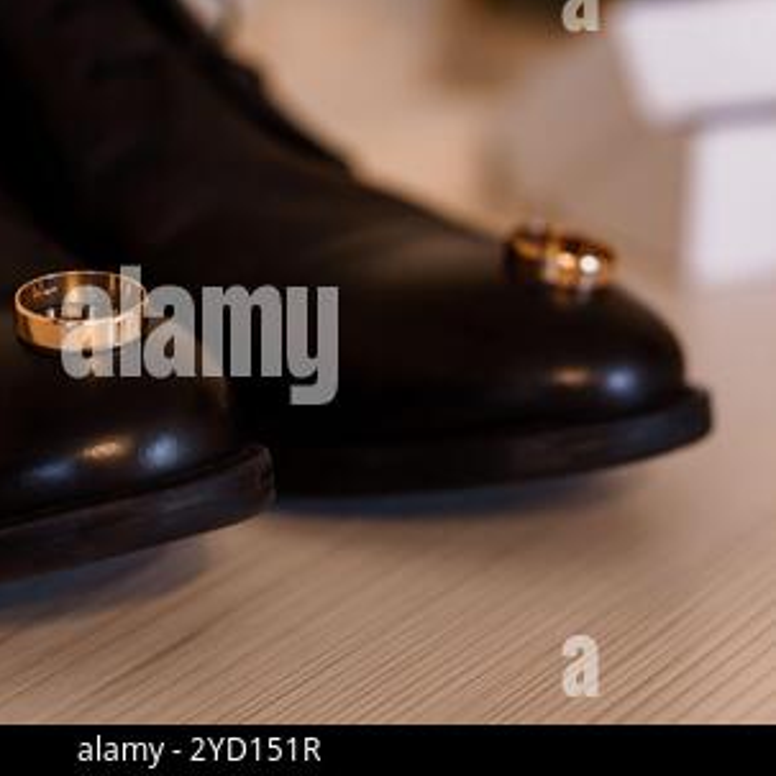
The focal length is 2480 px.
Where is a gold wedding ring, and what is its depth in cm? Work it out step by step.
Pixel: (80, 311)
Edge pixels: (16, 316), (144, 308)
Apparent size = √((144 − 16)² + (316 − 308)²) = 128 px
Physical size ≈ 2.1 cm
Depth = focal length × physical size ÷ apparent size = 2480 × 2.1 ÷ 128 = 40.7 cm
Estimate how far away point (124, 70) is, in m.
0.512
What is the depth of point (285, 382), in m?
0.453
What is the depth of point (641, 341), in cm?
44.5
